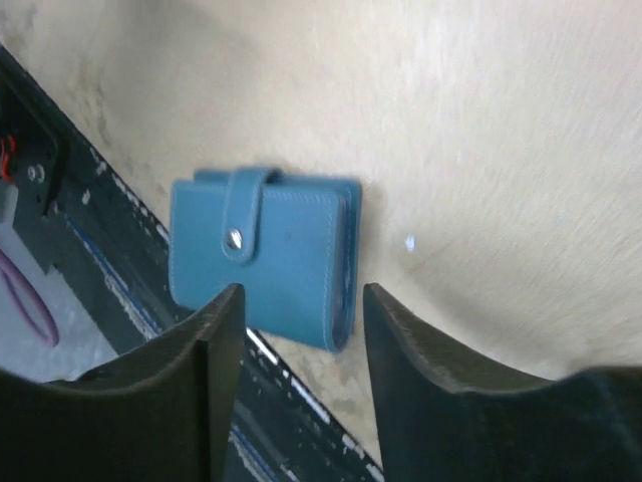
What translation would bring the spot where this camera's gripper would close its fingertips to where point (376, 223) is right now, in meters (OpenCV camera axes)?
(0.030, -0.025, 0.041)

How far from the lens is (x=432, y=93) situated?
0.554 ft

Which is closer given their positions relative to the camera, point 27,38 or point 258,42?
point 258,42

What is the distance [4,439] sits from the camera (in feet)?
0.124

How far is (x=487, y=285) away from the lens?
168mm

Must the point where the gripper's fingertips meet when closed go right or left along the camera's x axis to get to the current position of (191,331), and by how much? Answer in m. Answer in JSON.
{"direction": "left", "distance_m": 0.024}

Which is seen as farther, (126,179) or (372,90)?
(126,179)

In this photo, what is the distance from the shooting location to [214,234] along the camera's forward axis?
21.8cm

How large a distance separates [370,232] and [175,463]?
13.3 cm

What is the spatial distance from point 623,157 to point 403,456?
0.116 metres

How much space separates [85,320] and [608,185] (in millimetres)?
344

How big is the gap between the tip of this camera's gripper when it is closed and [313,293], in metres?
0.041

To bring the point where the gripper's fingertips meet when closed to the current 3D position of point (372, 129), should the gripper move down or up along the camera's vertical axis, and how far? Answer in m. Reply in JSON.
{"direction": "up", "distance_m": 0.065}

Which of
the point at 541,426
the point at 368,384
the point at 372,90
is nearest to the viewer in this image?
the point at 541,426

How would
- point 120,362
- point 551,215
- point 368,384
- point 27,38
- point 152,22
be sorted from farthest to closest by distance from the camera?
point 27,38 → point 152,22 → point 368,384 → point 551,215 → point 120,362

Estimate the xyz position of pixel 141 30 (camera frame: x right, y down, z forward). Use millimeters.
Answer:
(-106, -125, 255)

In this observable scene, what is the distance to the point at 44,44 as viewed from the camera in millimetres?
318

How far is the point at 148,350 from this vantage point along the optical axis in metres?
0.088

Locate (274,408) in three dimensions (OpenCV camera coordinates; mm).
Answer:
(-26, 92, 236)

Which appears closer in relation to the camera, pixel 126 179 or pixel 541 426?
pixel 541 426

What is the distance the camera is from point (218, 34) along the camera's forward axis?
22.3 centimetres

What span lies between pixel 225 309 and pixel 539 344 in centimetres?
11.7

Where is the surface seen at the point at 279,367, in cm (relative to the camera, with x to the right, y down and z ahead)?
(-2.3, 6.8, 23.2)

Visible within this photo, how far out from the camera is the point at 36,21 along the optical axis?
0.318 metres

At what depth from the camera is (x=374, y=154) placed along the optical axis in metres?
0.186

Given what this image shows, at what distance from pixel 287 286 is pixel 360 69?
0.323 feet
